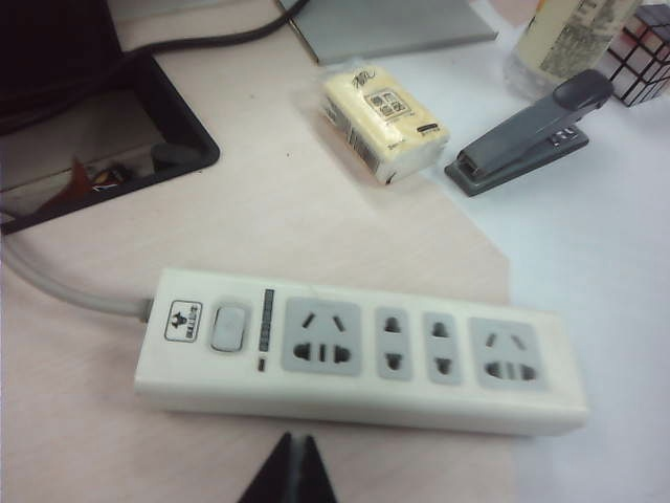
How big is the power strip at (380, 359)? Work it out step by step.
Actual size ≈ 19.3 cm
Opposite edges: (145, 336), (579, 380)
Size in the image = √((579 − 145)² + (380 − 336)²) = 436 px
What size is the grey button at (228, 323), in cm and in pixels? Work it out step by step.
Actual size ≈ 1.9 cm
Opposite edges: (225, 351), (231, 308)
Size in the image = √((231 − 225)² + (351 − 308)²) = 43 px
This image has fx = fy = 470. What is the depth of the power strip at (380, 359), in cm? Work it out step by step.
Distance = focal length × actual size / size in the image = 470 × 19.3 / 436 = 20.8 cm
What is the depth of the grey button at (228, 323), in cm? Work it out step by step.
Distance = focal length × actual size / size in the image = 470 × 1.9 / 43 = 20.8 cm
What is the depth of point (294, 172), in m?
0.302
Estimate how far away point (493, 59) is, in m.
0.418
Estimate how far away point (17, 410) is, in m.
0.199
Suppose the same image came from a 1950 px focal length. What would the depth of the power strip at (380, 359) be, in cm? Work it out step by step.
Distance = focal length × actual size / size in the image = 1950 × 19.3 / 436 = 86.3 cm
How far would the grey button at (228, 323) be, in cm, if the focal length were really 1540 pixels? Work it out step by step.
Distance = focal length × actual size / size in the image = 1540 × 1.9 / 43 = 68.0 cm
